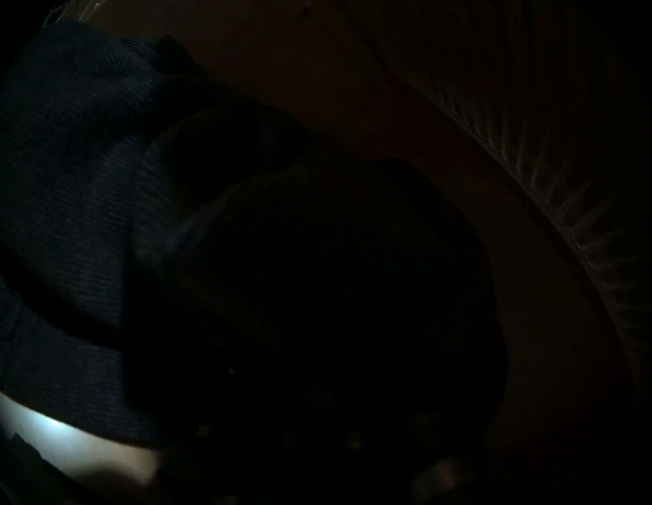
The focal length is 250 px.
[request] I need the actual distance from point <300, 31> to point <407, 77>, not the on-screen one. Report lengths in inches. A rough figure will do.
[reply] The direct distance between point <300, 31> and point <407, 77> works out to 4 in.
[request] Which has more distance from the camera: point <304, 113> or point <291, 12>?
[reply] Of point <291, 12> and point <304, 113>, the more remote from the camera is point <304, 113>.
[request] Depth reading at point <283, 71>? Report lengths in inches. A rough figure will do.
[reply] Looking through the camera, point <283, 71> is about 7 in away.
[request] Tell me the distance from the viewpoint to point <386, 31>. Report lengths in inches. A rough figure will do.
[reply] The range from the camera to point <386, 31> is 6 in.
[request] please estimate depth for point <341, 25>
Report lengths in inches. A rough figure will do.
[reply] Along the camera's viewing axis, point <341, 25> is 7 in out.
[request] need distance point <283, 71> to point <291, 12>
Report lengths in inches. A rough figure will do.
[reply] Measured point to point, point <283, 71> and point <291, 12> are 2 in apart.
[request] how far away is point <304, 113> from point <386, 31>
Report lengths in inches. A rough figure will do.
[reply] The distance separating point <386, 31> and point <304, 113> is roughly 4 in.
[request] How far is point <407, 77> from me, looking through this camera? Report lengths in inches. A rough figure will do.
[reply] Point <407, 77> sits 7 in from the camera.
